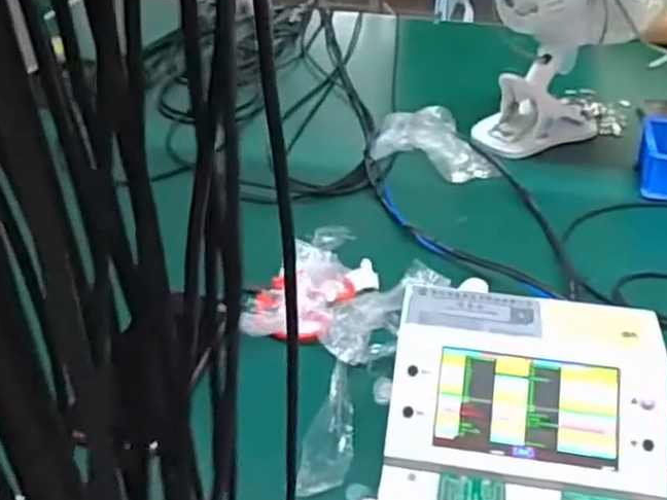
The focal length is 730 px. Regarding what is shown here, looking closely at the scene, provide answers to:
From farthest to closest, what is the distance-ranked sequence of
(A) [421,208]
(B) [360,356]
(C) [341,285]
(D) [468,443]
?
(A) [421,208] → (C) [341,285] → (B) [360,356] → (D) [468,443]

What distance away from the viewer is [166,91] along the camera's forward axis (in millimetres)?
957

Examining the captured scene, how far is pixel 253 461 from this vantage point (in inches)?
22.43

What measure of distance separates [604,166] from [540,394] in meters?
0.456

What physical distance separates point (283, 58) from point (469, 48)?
0.288 meters

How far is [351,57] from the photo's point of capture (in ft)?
3.594

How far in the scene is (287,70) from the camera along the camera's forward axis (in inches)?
41.35

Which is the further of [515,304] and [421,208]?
[421,208]

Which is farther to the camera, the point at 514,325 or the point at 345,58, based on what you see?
the point at 345,58

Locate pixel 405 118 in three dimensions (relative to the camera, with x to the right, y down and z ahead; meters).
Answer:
(0.080, -0.146, 0.806)

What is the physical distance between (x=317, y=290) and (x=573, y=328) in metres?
0.218

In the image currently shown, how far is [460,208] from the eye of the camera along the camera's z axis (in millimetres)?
747

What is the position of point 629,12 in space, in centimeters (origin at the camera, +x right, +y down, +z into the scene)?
(32.1, -25.8, 77.6)

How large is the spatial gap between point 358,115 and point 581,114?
0.929 ft

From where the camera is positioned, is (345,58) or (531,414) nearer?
(531,414)

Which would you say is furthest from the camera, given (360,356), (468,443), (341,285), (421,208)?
(421,208)

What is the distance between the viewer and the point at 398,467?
1.496 feet

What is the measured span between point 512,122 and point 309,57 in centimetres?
34.5

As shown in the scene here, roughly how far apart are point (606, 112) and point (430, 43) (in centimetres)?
30.4

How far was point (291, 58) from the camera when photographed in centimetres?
106.9

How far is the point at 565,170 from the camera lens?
817 millimetres

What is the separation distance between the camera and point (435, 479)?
1.471 feet

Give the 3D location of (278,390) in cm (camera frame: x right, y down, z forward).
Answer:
(-4.3, 11.0, 57.9)
